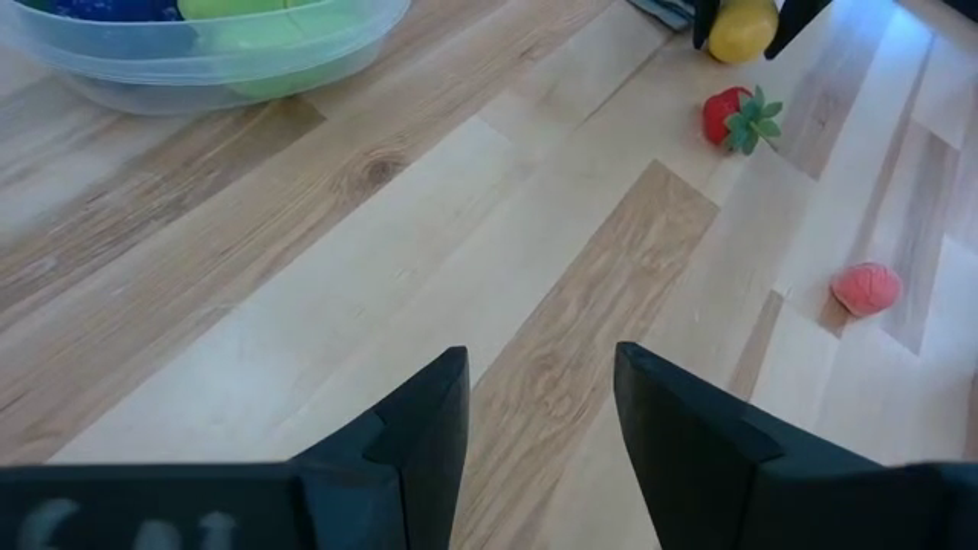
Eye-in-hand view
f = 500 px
Q: Is the pink toy ball at pixel x=867, y=284 in the direction the gripper goes when it moves left in the camera image?
A: no
Q: Which is safer from a crop that removes the top part of the photo, the yellow lemon at pixel x=744, y=28 or the pink toy ball at pixel x=867, y=284?
A: the pink toy ball
